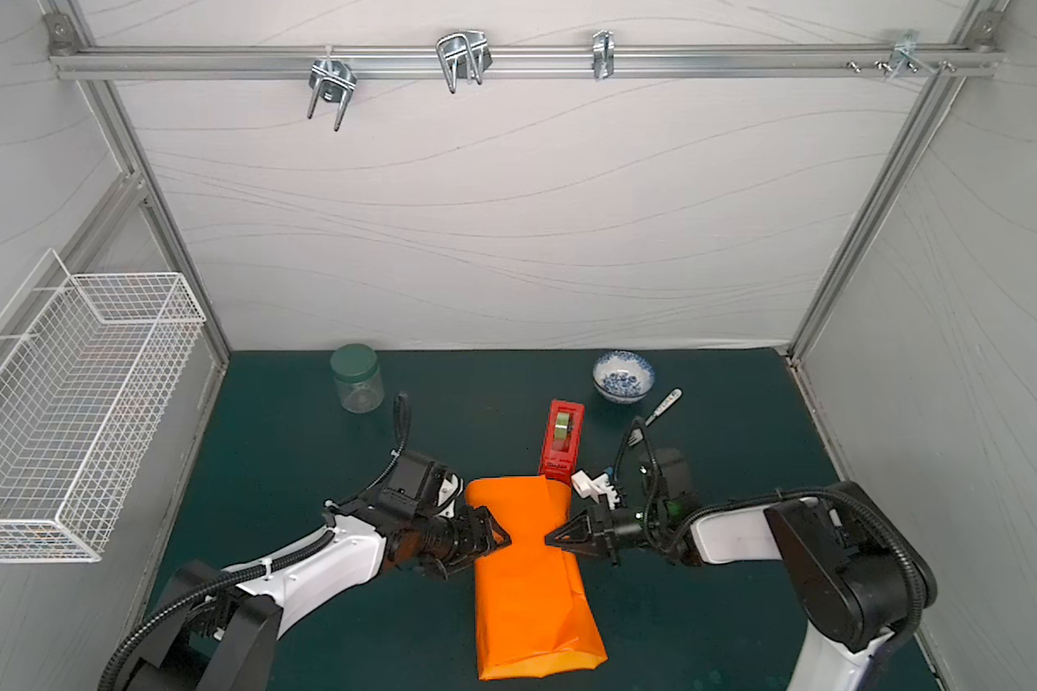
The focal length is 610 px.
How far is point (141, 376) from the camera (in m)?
0.680
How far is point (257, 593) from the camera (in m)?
0.477
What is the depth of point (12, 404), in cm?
67.9
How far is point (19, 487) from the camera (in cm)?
66.4
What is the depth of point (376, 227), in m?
1.052
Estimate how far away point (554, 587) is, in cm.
84.6
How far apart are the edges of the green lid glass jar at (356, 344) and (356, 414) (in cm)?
13.7
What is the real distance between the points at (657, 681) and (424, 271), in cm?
77.4
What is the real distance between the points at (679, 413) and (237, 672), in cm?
91.4
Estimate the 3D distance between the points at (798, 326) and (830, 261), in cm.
15.7
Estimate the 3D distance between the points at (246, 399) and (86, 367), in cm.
40.1
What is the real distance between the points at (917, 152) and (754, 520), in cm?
70.9
